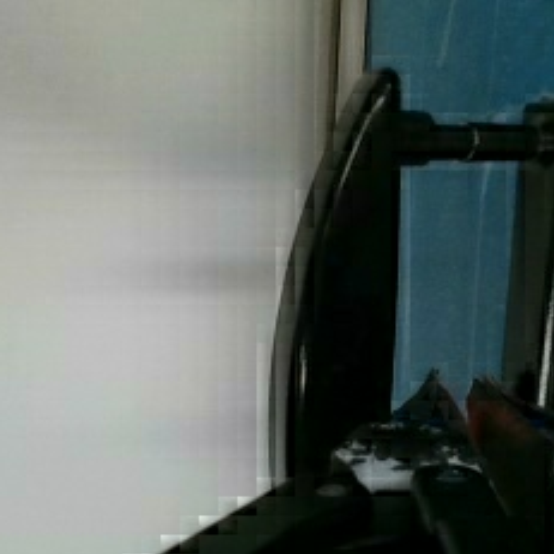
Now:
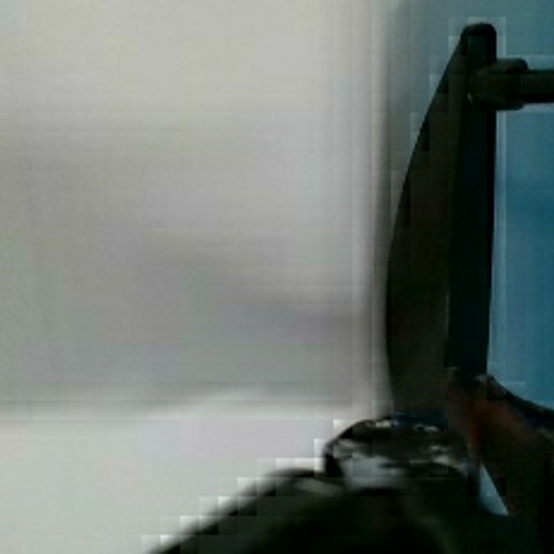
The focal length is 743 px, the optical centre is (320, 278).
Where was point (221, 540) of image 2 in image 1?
on the gripper
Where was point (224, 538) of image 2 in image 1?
on the gripper
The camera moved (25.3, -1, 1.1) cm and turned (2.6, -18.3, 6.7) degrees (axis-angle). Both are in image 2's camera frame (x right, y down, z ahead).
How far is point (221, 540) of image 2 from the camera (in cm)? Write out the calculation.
Same point in image 1: it moves with the camera, so can't triangulate
Depth ≈ 9.3 cm
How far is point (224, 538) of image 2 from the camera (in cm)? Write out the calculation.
Same point in image 1: it moves with the camera, so can't triangulate
Depth ≈ 9.4 cm
